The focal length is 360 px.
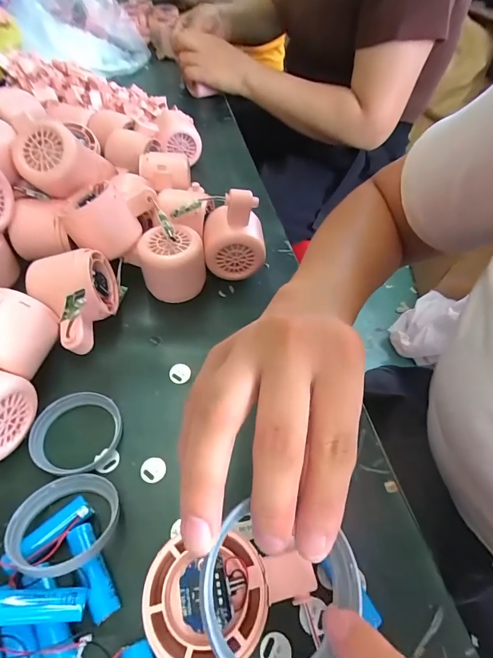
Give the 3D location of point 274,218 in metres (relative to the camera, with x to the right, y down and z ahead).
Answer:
(0.034, -0.134, 0.432)

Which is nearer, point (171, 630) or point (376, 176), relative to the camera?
point (171, 630)

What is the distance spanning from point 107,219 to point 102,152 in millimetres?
187

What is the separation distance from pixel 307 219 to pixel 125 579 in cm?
63.5

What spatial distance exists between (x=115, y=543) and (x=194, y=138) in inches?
17.82

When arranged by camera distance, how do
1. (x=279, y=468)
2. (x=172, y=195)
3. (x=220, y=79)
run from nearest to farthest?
(x=279, y=468) < (x=172, y=195) < (x=220, y=79)

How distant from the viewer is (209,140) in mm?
504

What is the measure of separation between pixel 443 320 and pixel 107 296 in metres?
1.10

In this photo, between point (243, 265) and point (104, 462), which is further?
point (243, 265)

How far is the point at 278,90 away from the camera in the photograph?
570mm

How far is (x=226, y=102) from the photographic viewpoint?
64.3cm

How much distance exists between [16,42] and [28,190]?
0.45 meters

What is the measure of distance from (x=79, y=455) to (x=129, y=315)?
127 millimetres

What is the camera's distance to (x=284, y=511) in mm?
123

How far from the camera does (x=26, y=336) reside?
25.1 cm

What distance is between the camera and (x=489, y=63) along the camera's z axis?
149.2cm

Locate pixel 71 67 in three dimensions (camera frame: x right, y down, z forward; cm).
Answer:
(-26.4, -39.3, 53.8)

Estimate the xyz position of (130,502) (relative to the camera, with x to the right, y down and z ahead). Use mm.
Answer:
(-75, 113, 232)

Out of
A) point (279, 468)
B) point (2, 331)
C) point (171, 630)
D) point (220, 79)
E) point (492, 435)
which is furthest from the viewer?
point (220, 79)

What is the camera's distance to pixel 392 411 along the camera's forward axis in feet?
1.14

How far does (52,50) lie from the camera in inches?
26.29

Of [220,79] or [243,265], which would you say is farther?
[220,79]

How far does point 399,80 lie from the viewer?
54.0cm
